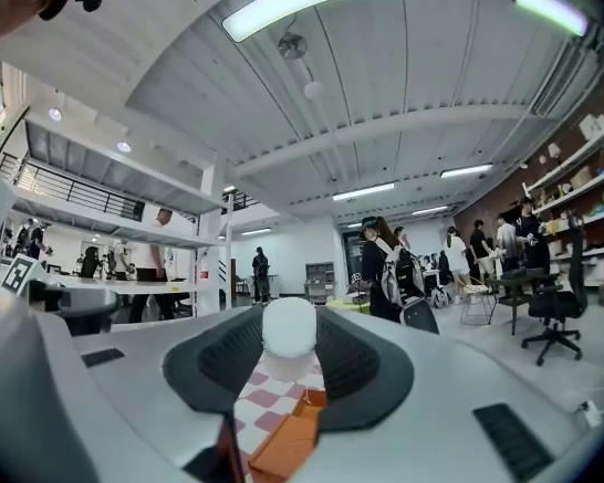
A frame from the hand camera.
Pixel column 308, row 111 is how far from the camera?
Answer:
It's roughly 1.7 m from the lens.
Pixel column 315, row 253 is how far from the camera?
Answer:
It's roughly 5.1 m from the lens.
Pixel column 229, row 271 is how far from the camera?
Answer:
It's roughly 1.7 m from the lens.
